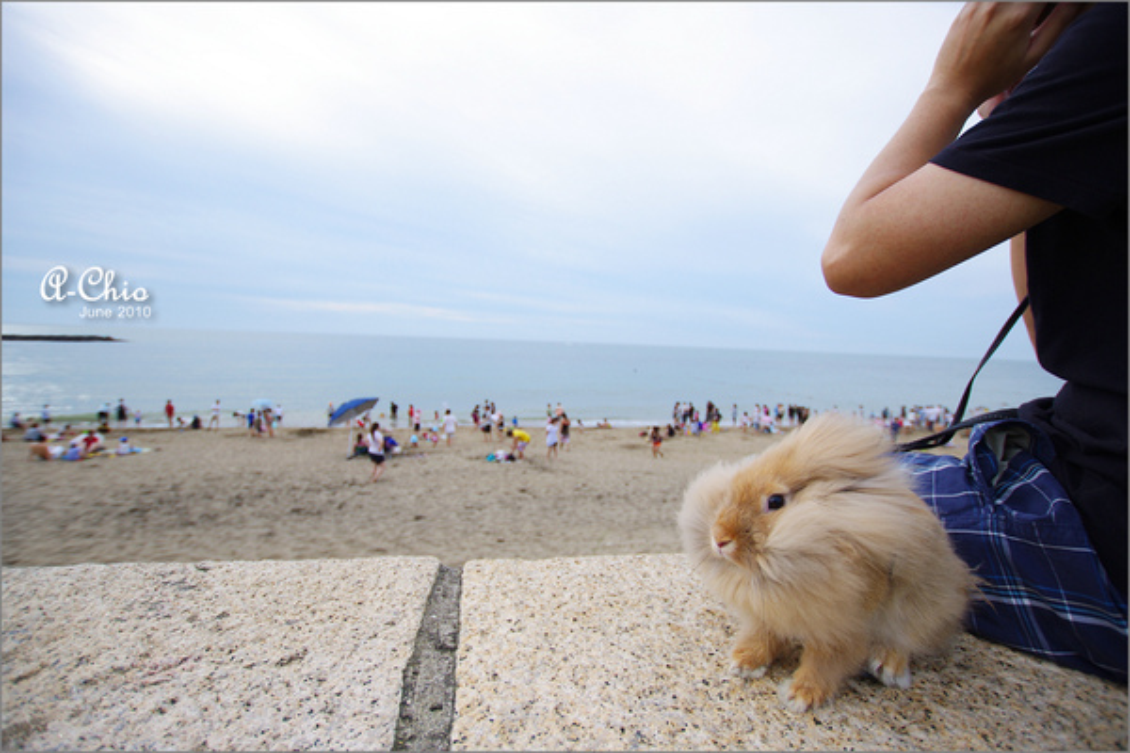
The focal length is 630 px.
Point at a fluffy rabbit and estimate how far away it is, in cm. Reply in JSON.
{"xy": [825, 560], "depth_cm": 43.9}
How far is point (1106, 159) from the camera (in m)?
0.384
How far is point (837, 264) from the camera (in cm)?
45.7
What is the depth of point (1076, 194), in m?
0.388
